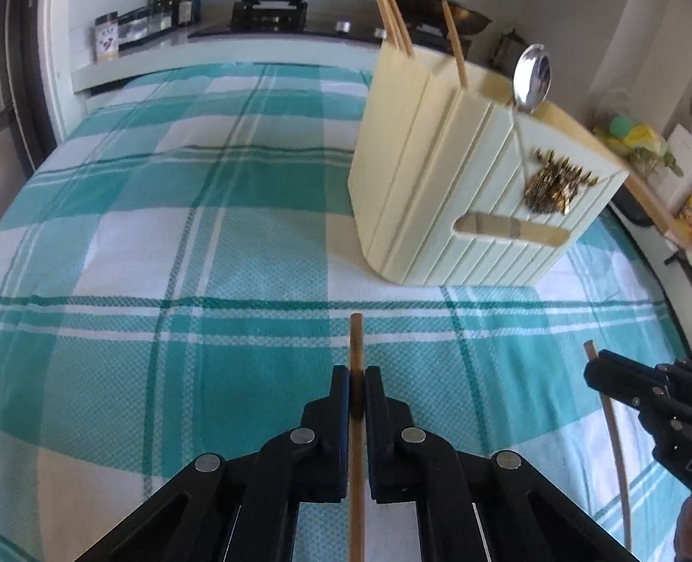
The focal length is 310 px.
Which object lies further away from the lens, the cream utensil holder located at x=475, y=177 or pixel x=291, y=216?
pixel x=291, y=216
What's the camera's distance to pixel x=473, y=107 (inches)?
4.0 in
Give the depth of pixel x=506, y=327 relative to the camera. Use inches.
7.4 in
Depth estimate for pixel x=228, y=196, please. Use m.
0.216 m
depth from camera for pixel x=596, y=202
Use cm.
14.2 cm
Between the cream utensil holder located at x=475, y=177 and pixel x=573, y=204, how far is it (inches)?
3.1 in
